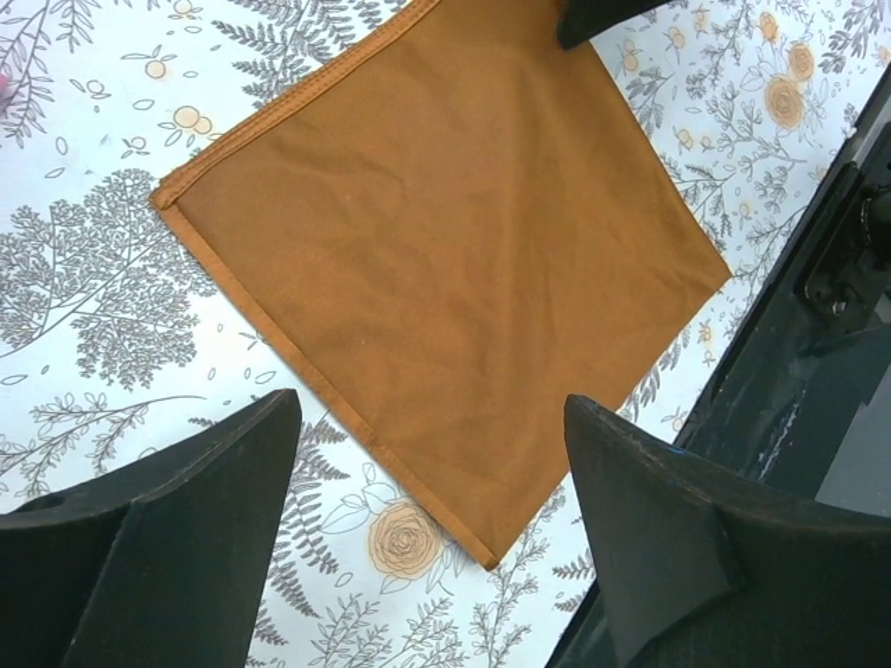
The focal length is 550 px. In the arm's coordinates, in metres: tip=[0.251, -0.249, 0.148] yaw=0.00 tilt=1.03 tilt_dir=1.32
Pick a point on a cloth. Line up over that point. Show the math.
Cloth: at (462, 253)
Spot straight below the gripper: (334, 400)
Offset right in the image ~ 0.066 m
Offset up in the image ~ 0.078 m
Image right, in the arm's axes = (cos(yaw), sin(yaw)) = (cos(0.00), sin(0.00)) = (1.000, 0.000)
Image up, in the arm's axes = (-sin(yaw), cos(yaw)) = (0.000, 1.000)
Move = offset right * image right + offset up * image up = 0.066 * (1.000, 0.000) + 0.078 * (0.000, 1.000) = (0.066, 0.078) m
Target = tip + move = (0.251, -0.249) + (0.066, 0.078) = (0.317, -0.171) m
Length of the move = sqrt(0.066**2 + 0.078**2) = 0.102 m
Already lined up (within 0.02 m)? 0.102 >= 0.02, so no
